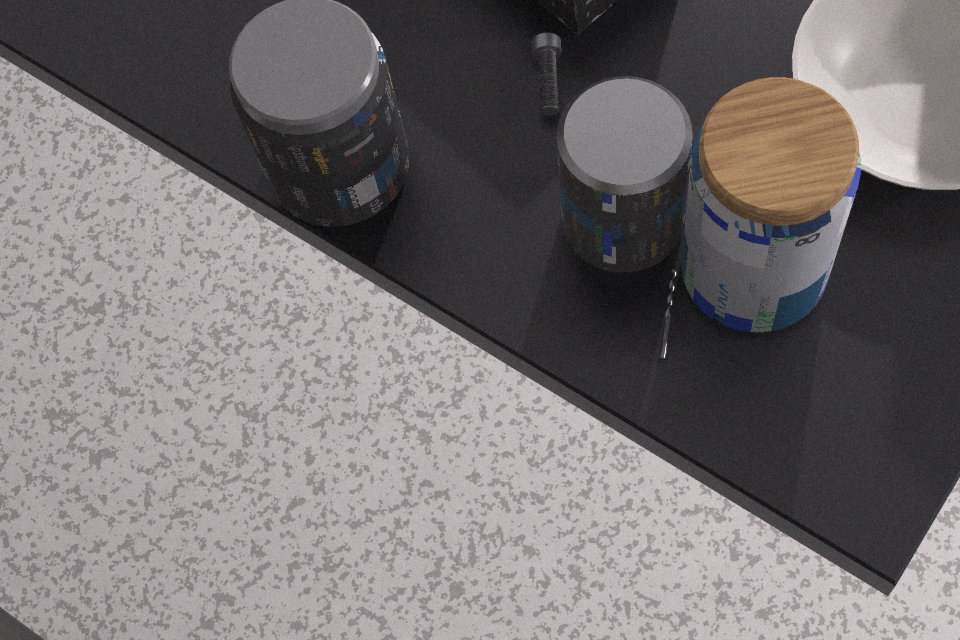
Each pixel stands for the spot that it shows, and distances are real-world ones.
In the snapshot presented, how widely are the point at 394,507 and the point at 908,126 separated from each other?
85.6 cm

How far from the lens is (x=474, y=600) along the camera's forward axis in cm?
160.2

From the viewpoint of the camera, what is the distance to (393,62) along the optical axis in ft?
3.250

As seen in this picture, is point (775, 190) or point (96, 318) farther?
point (96, 318)

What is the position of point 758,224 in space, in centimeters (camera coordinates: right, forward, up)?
(14.1, 77.4, 4.8)

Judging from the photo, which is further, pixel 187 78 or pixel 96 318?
pixel 96 318

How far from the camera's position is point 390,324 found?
173.0 centimetres

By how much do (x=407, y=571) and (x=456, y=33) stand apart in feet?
2.539

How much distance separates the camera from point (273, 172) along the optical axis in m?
0.897

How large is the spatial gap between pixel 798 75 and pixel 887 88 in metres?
0.072

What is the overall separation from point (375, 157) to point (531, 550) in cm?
81.1

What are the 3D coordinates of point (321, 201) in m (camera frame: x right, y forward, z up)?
(-0.094, 0.910, 0.070)

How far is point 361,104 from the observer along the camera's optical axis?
844mm

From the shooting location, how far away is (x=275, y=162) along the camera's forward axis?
87.8 centimetres

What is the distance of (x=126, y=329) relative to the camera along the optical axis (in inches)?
69.09

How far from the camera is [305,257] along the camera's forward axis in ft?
5.812

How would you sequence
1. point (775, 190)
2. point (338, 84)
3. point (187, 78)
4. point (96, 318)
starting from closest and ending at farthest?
point (775, 190) < point (338, 84) < point (187, 78) < point (96, 318)
